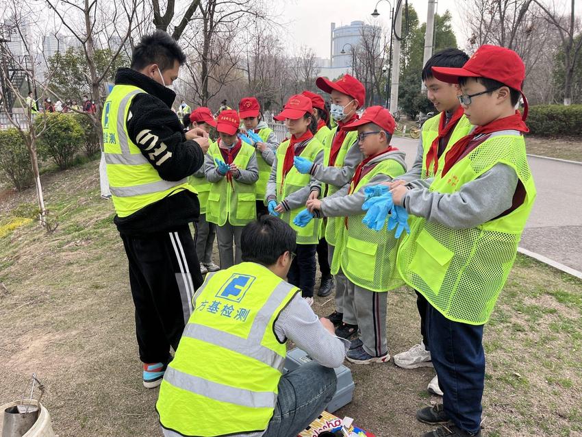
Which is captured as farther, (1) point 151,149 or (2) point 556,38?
(2) point 556,38

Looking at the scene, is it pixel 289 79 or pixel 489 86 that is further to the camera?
pixel 289 79

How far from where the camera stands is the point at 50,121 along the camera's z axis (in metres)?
12.1

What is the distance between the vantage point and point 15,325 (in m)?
3.88

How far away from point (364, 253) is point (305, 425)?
114 centimetres

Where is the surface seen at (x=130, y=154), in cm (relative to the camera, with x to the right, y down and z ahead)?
(-91, -36, 240)

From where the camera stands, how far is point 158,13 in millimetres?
6953

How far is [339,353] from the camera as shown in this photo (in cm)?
192

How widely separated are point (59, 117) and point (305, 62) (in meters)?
20.7

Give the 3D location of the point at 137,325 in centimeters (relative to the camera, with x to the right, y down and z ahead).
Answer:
(-100, 70, 278)

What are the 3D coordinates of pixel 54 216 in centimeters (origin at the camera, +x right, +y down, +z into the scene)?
(-515, -5, 924)

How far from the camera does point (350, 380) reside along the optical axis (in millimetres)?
2551

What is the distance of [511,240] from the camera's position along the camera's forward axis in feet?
6.25

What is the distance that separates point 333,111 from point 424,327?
178 centimetres

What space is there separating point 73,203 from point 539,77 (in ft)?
88.2

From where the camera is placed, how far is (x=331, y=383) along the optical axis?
210cm

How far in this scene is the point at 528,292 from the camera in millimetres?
3992

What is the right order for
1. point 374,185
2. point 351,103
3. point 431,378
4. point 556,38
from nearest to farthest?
point 374,185, point 431,378, point 351,103, point 556,38

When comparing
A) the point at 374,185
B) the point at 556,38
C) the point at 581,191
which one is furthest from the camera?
the point at 556,38

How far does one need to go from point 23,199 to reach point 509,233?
12.8 meters

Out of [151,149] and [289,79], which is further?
[289,79]

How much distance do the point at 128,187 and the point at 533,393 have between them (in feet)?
9.09

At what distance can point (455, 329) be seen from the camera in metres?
2.02
